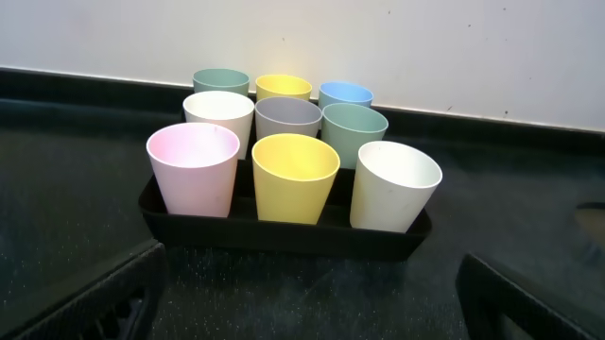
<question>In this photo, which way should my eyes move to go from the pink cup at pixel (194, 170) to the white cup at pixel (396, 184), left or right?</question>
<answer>right</answer>
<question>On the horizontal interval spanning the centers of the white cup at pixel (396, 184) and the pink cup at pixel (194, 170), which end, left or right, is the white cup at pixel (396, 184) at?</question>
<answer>right</answer>
